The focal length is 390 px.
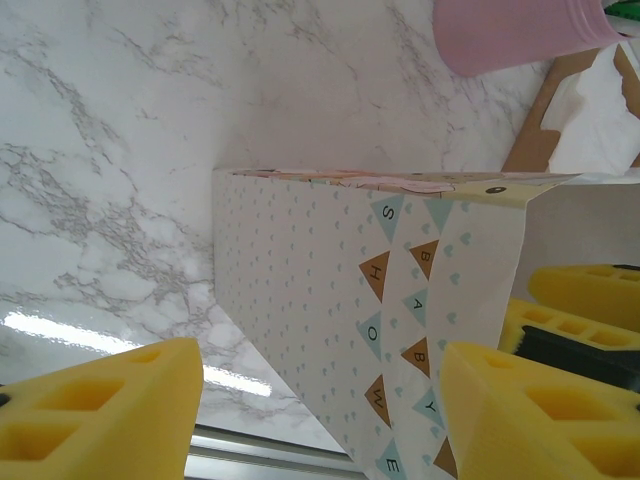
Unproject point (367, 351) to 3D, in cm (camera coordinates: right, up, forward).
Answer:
(1.9, -4.4, 15.2)

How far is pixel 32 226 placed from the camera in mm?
265

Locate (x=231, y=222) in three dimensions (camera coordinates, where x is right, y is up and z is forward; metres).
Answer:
(-0.063, 0.012, 0.285)

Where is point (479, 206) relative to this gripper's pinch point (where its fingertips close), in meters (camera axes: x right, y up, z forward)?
(0.044, 0.039, 0.013)

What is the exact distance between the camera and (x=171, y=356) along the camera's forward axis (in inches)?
3.12

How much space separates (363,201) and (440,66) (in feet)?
1.11

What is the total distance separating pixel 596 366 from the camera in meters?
0.11

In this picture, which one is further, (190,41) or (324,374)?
(190,41)

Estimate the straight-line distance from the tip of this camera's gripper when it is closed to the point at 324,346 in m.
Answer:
0.09

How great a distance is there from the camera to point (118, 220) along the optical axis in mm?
291

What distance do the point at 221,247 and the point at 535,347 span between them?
0.23 meters

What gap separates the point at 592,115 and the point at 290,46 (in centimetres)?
41.6

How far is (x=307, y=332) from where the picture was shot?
0.638ft

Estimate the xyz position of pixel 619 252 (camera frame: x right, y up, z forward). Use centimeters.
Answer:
(17.1, -0.8, 21.9)

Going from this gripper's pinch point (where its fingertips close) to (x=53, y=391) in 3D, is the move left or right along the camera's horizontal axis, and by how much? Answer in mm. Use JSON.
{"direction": "left", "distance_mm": 47}

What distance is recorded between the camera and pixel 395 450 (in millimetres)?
141

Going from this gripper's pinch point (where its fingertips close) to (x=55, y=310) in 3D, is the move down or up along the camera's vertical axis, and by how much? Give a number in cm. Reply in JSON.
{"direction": "down", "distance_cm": 2.2}

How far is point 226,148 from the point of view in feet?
1.06

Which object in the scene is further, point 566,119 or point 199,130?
point 566,119

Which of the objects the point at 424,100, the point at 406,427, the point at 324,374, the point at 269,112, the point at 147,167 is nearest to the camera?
the point at 406,427

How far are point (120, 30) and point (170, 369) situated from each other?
28.3 centimetres

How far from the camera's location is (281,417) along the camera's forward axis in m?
0.39

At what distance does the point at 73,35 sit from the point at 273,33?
0.15 meters

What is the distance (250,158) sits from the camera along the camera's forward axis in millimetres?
334

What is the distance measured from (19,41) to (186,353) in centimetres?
27.5

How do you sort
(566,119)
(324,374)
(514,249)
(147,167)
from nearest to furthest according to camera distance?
(514,249)
(324,374)
(147,167)
(566,119)
